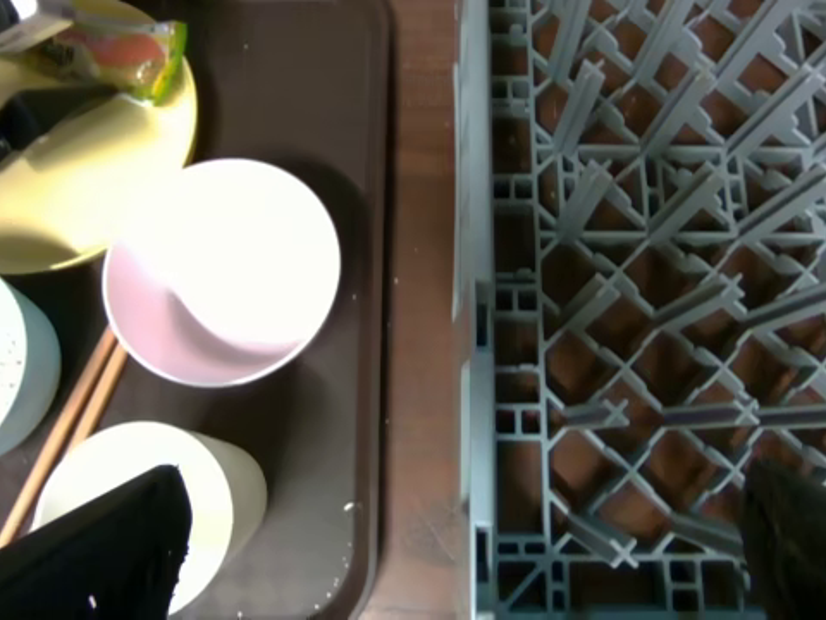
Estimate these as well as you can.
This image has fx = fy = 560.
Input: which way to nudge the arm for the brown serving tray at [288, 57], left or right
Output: left
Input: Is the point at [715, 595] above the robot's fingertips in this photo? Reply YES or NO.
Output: NO
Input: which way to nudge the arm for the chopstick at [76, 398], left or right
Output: left
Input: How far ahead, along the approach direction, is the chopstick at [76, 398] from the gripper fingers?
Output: 18.3 centimeters
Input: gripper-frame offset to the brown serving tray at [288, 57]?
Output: 10.9 centimeters to the left; 6.9 centimeters up; 32.1 centimeters forward
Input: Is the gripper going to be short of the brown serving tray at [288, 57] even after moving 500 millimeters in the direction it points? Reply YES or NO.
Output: NO
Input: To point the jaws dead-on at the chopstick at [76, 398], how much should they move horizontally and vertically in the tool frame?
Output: 20.8 centimeters to the left; 10.1 centimeters down
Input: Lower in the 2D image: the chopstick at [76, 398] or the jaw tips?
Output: the jaw tips
